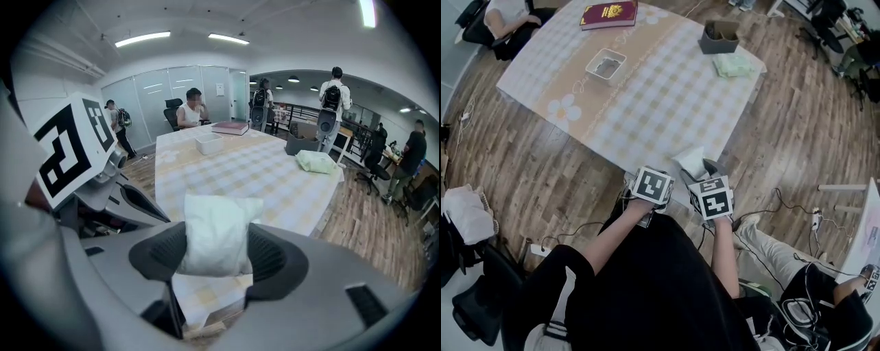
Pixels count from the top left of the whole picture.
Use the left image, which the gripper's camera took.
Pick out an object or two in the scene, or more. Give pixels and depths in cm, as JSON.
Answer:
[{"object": "seated person", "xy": [192, 111], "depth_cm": 137.6}, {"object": "white tissue pack", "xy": [218, 230], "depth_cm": 8.0}]

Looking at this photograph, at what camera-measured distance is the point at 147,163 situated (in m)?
2.13

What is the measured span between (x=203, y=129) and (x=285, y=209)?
94.9 cm

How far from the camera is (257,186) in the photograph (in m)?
0.32

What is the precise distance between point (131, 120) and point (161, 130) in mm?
1038

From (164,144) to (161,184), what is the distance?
1.561ft

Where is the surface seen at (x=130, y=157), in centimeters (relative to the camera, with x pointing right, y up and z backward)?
(-260.5, 47.4, -250.0)

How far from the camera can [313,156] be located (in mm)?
337

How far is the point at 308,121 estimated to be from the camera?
5.456 ft

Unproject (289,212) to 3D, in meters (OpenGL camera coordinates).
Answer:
(0.190, -0.104, -0.235)

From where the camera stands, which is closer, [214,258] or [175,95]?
[214,258]

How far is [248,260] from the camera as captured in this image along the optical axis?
0.262 ft

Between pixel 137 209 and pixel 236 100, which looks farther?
pixel 236 100

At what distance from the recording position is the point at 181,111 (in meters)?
1.32

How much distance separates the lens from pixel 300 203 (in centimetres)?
25.0

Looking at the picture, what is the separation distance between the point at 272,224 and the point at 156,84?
411.3cm

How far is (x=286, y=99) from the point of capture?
335.4cm

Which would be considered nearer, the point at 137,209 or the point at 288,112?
the point at 137,209
